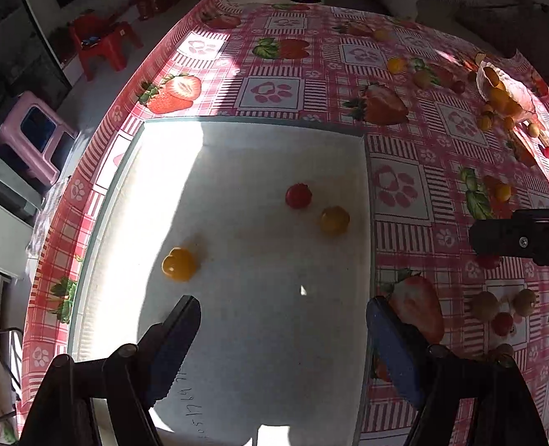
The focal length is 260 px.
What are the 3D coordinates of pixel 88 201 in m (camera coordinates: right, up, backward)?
(-0.172, 0.021, -0.190)

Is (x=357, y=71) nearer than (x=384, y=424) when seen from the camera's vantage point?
No

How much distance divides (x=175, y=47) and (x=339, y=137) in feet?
0.929

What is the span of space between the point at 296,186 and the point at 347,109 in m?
0.132

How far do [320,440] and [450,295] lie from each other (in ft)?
0.499

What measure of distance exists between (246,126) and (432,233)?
18.7 cm

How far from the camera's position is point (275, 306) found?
0.170 metres

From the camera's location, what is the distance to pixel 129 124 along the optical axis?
0.762 feet

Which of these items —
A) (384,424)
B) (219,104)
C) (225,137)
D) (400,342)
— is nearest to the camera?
(400,342)

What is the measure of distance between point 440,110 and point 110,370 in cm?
38.7

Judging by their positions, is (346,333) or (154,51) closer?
(346,333)

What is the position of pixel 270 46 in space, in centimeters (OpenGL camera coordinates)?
(-0.8, 27.1, -32.4)

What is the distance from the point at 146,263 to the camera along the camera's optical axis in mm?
184

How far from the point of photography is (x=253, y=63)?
30.2 cm

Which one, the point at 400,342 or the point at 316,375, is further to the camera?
the point at 316,375

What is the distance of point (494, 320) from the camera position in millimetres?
153

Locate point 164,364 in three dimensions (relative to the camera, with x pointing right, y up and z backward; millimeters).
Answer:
(-38, -48, -71)

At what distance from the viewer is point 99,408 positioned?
13.2 centimetres

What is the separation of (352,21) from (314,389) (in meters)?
0.575

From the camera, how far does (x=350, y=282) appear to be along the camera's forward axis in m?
0.176

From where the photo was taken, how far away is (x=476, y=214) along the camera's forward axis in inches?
7.76

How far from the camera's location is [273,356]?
0.156m

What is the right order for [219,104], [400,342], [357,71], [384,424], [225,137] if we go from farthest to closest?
1. [357,71]
2. [219,104]
3. [225,137]
4. [384,424]
5. [400,342]
